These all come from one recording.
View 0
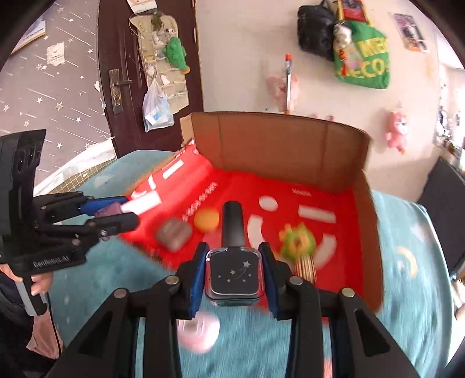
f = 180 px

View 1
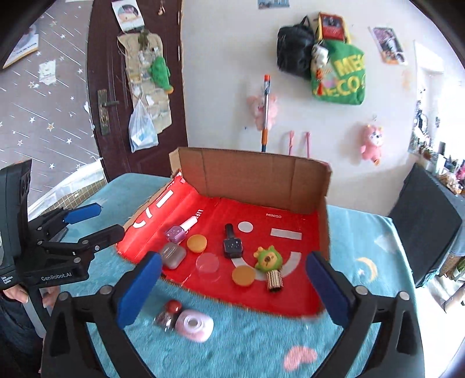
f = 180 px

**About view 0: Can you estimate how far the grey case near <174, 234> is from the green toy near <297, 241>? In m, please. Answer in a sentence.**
The straight-line distance between the green toy near <297, 241> and the grey case near <174, 234> is 0.164 m.

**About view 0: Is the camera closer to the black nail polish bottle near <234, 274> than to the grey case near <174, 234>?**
Yep.

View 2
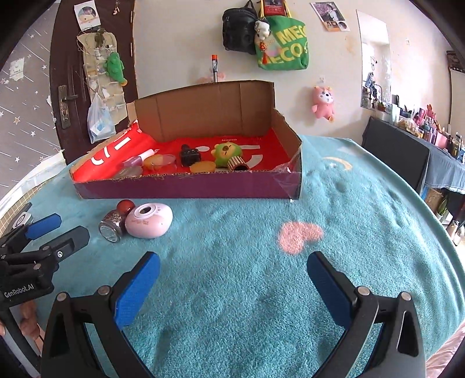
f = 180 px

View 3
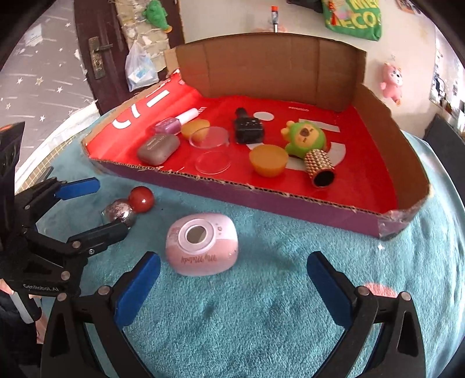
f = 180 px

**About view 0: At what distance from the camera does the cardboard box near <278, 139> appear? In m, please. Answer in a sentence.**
The depth of the cardboard box near <278, 139> is 0.307 m.

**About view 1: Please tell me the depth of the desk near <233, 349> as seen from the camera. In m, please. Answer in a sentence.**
The z-distance from the camera to the desk near <233, 349> is 0.181 m.

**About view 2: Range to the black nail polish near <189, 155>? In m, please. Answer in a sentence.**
The camera sees the black nail polish near <189, 155> at a depth of 0.280 m.

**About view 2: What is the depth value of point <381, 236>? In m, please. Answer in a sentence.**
In camera coordinates, point <381, 236> has a depth of 0.142 m.

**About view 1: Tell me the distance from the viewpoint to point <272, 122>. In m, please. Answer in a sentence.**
Seen from the camera, point <272, 122> lies at a depth of 1.047 m.

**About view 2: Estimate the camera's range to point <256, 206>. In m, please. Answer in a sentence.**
From the lens, point <256, 206> is about 0.203 m away.

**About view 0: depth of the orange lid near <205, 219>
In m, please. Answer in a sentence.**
The camera sees the orange lid near <205, 219> at a depth of 0.256 m.

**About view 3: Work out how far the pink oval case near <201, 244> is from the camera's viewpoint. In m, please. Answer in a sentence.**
The pink oval case near <201, 244> sits 0.108 m from the camera.

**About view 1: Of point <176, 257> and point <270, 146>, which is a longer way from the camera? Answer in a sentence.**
From the camera's viewpoint, the farther of point <176, 257> and point <270, 146> is point <270, 146>.

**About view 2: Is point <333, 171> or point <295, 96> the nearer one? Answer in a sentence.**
Of point <295, 96> and point <333, 171>, the one nearer the lens is point <333, 171>.

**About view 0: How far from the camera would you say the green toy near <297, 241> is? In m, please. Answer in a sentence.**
From the lens, the green toy near <297, 241> is about 0.199 m away.

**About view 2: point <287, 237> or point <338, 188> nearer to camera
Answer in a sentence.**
Measured from the camera, the closer of point <287, 237> and point <338, 188> is point <287, 237>.

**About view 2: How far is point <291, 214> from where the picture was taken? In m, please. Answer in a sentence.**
The z-distance from the camera to point <291, 214> is 0.185 m.

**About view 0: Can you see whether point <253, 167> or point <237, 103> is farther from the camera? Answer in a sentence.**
Of the pair point <253, 167> and point <237, 103>, the one farther out is point <237, 103>.

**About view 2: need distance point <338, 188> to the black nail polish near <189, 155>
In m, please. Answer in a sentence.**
A straight line from point <338, 188> to the black nail polish near <189, 155> would be 0.236 m long.

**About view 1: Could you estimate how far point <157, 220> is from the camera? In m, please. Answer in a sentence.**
The distance from the camera to point <157, 220> is 0.368 m.

